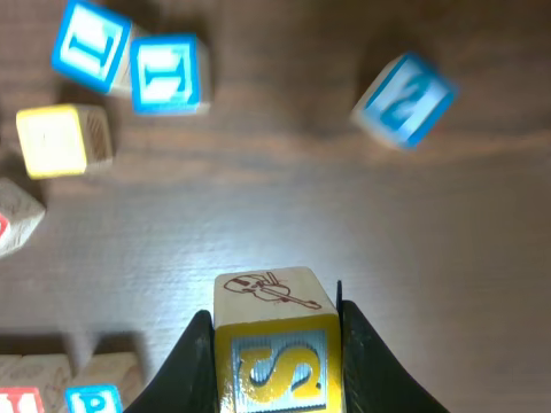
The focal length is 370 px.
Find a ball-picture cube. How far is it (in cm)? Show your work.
Location: (64, 130)
Edges: (60, 106), (69, 174)
Size in pixels = √((69 - 60)² + (174 - 106)²) = 69 px
True size ≈ 3.2 cm
Depth = focal length × true size / size in pixels = 370 × 3.2 / 69 = 17.2 cm
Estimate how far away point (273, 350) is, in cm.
8.3
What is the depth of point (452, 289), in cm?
21.4
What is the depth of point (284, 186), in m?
0.206
